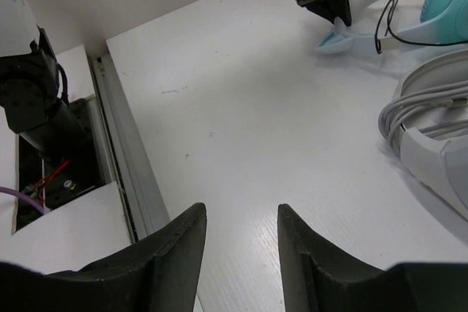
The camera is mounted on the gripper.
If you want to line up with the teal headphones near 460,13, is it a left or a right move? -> right
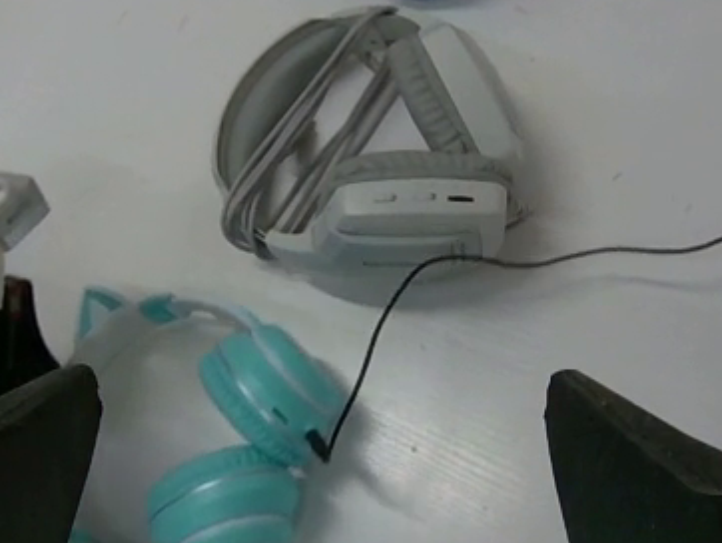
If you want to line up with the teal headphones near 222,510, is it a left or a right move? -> left
